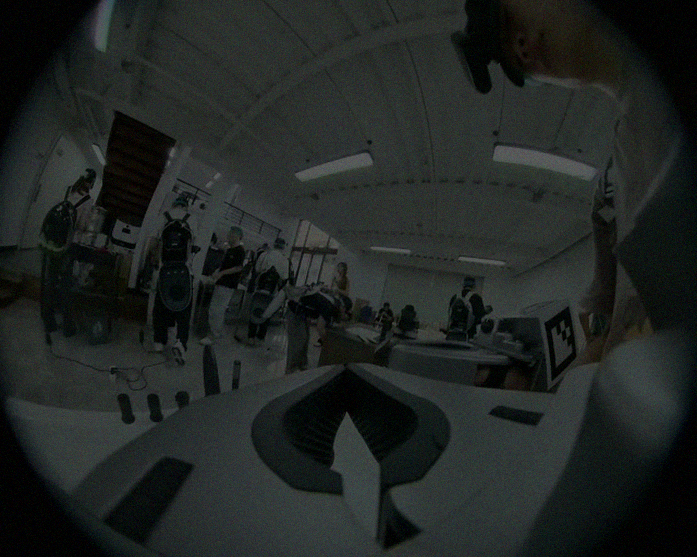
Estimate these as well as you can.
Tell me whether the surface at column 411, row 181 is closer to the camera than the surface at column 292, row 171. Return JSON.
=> {"value": true}
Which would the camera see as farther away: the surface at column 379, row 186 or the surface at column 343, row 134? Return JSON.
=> {"value": "surface at column 379, row 186"}
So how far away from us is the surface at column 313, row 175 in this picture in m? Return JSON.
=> {"value_m": 2.00}
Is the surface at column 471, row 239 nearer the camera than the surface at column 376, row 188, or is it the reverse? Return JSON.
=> {"value": "surface at column 376, row 188"}
